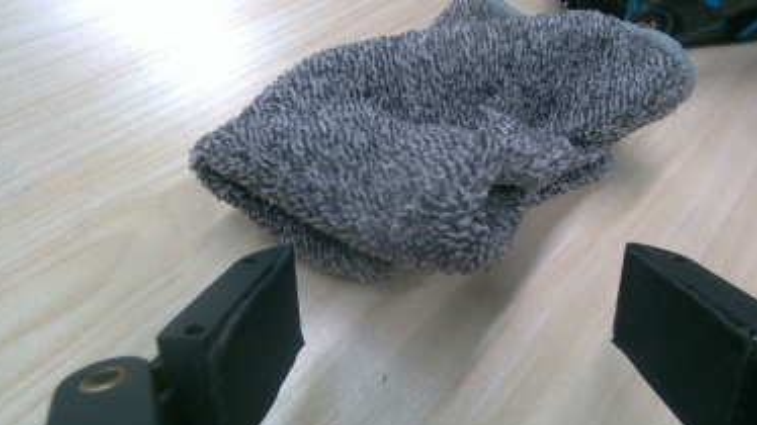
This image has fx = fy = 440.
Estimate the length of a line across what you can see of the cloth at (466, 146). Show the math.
Actual span ≈ 7.0 cm
Endpoints: (382, 37), (520, 217)
Apparent span = √((520 - 382)² + (217 - 37)²) = 227 px
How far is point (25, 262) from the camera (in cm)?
13.6
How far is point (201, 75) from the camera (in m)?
0.184
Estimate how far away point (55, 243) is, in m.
0.140
